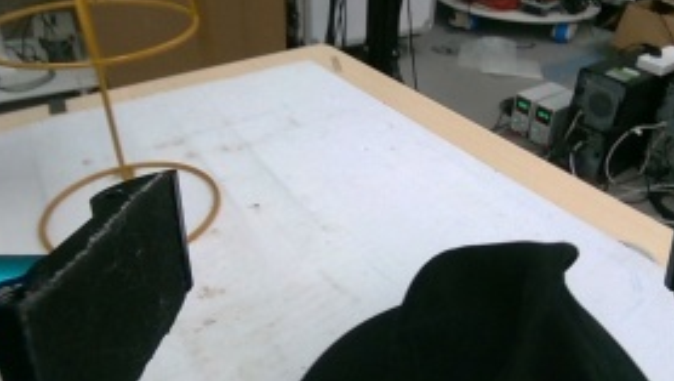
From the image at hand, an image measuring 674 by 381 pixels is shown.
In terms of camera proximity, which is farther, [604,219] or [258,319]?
[604,219]

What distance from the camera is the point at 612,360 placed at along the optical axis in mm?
359

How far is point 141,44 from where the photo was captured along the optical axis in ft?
6.824

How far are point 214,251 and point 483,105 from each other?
1962 mm

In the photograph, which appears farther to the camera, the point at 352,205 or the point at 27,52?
the point at 27,52

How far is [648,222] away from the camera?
518 millimetres

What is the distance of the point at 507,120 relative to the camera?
205.3cm

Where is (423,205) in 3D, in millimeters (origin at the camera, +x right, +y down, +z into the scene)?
(86, 14, 519)

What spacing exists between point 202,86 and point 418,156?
339 mm

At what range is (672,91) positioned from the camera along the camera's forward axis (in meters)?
1.561

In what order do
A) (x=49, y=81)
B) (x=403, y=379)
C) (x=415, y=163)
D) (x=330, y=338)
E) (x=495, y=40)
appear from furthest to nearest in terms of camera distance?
1. (x=495, y=40)
2. (x=49, y=81)
3. (x=415, y=163)
4. (x=330, y=338)
5. (x=403, y=379)

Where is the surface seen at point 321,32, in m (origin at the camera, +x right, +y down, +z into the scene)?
(-0.067, -0.709, 2.349)

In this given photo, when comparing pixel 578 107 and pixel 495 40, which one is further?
pixel 495 40

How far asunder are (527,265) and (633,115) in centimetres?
163.6

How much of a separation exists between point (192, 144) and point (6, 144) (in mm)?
210

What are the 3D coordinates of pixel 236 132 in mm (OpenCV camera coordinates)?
(-120, -71, 641)

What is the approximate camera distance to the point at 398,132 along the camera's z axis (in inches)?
25.21

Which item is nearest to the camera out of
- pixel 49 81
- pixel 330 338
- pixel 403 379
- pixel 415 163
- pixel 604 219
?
pixel 403 379

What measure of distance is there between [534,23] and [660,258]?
9.021ft

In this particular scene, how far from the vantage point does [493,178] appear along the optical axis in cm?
55.5

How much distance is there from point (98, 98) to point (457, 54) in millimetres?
2267

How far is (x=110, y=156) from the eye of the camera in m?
0.596

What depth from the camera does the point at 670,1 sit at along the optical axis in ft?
8.344
